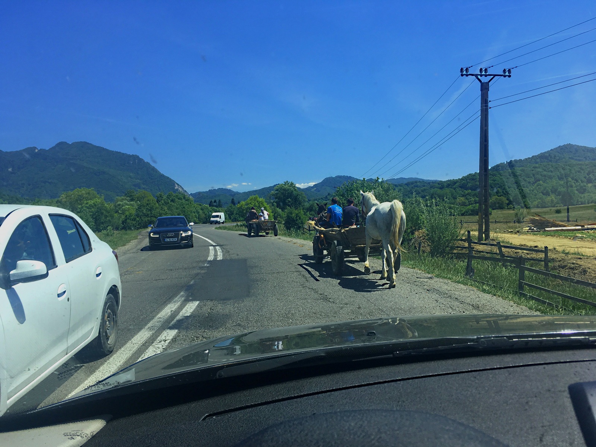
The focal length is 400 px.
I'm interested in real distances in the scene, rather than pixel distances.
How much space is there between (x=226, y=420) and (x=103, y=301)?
339 centimetres

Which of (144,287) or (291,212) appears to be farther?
(291,212)

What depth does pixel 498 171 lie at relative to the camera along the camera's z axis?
23422 mm

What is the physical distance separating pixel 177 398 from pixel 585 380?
77.1 inches

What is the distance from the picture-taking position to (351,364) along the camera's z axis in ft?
7.16

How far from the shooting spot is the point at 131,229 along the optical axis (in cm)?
6050

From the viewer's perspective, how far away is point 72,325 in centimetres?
366

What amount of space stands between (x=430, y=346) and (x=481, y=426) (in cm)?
70

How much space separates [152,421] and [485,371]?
5.37 feet

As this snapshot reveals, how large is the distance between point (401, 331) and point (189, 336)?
3.61 metres

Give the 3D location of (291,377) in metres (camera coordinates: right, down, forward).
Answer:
(-0.03, 0.82, 2.12)

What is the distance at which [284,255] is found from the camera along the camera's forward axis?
15.2 m

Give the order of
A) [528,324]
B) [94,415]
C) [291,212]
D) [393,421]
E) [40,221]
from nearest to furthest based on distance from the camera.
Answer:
[393,421] < [94,415] < [528,324] < [40,221] < [291,212]

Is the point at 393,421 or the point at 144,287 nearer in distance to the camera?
the point at 393,421

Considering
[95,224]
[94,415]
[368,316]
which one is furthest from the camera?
[95,224]

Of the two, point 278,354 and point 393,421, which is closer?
point 393,421

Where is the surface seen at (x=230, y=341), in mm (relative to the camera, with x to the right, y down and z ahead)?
(-517, 904, 3037)

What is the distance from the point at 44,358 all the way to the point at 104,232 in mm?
38543

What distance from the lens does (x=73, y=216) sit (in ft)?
15.5

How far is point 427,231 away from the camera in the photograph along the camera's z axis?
16188 mm

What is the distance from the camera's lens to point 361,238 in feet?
33.5

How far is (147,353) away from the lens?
4773 millimetres

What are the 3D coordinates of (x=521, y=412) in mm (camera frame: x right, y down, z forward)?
(924, 782, 1640)
